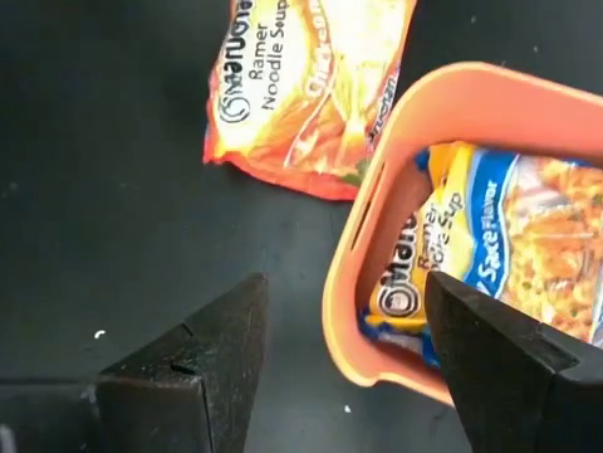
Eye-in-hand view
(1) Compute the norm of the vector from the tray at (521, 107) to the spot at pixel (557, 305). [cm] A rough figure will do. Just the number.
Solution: 9
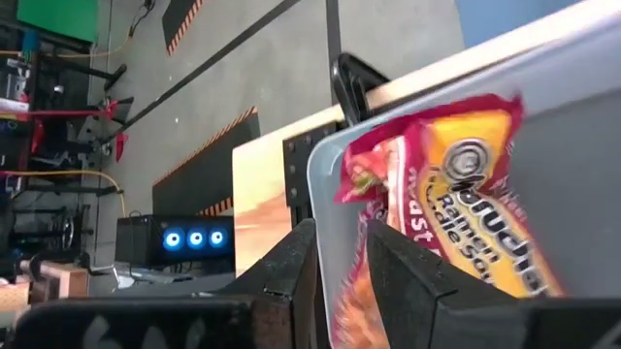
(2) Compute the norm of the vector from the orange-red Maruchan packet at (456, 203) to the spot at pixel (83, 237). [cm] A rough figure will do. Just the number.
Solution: 451
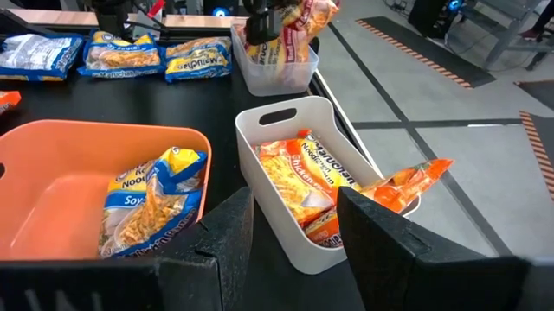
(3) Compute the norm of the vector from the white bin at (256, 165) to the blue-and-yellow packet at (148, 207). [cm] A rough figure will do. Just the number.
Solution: 11
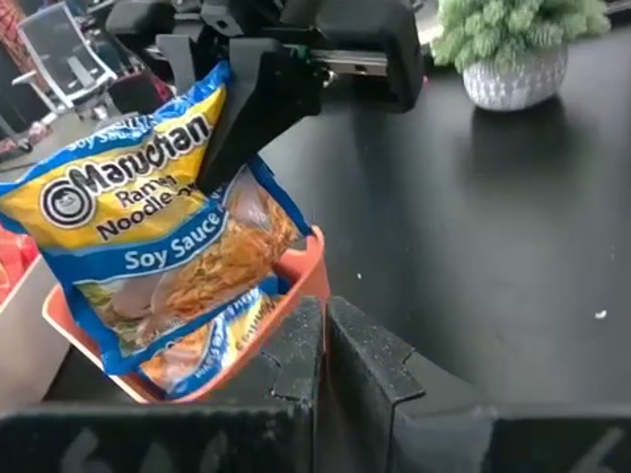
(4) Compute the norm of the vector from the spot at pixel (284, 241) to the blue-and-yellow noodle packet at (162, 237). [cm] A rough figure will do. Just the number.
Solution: 7
